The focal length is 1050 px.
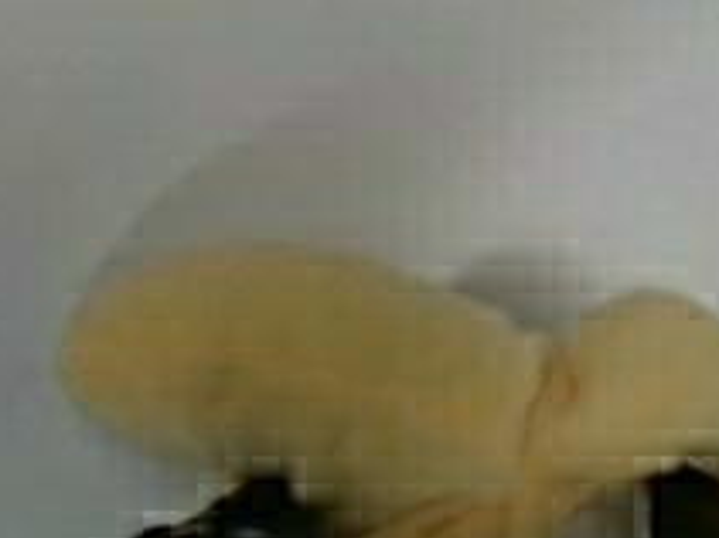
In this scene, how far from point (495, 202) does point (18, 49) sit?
0.078 meters

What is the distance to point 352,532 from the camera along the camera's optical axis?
15.3 centimetres

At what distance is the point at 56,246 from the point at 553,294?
78 millimetres

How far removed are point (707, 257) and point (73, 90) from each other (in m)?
0.102

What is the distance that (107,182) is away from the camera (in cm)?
16.3

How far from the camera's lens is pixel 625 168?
0.168 m

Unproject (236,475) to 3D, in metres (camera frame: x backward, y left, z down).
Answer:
(-0.156, 0.018, 0.031)

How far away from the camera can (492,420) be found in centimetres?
15.2

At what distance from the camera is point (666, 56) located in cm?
17.0

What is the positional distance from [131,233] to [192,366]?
25 millimetres

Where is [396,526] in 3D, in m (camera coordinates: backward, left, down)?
(-0.153, -0.005, 0.038)

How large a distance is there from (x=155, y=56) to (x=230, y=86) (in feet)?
0.042

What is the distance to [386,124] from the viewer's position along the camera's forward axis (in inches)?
6.55

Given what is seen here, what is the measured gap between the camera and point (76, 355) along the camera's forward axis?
15.7cm

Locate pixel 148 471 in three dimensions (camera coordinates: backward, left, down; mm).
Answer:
(-161, 33, 32)

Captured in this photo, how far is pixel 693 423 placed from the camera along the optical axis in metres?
0.154

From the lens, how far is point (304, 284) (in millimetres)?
155

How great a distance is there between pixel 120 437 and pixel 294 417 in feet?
0.095
